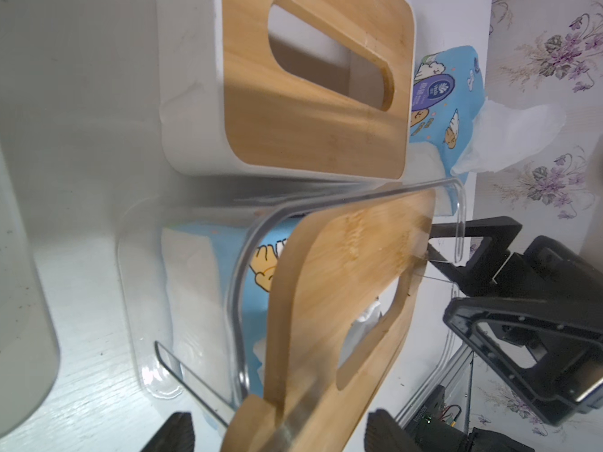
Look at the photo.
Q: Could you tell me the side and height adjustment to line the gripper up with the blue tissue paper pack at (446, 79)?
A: Right by 16.6cm and up by 9.8cm
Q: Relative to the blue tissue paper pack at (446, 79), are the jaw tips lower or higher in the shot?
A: Lower
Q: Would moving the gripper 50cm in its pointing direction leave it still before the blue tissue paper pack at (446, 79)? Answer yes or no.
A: No
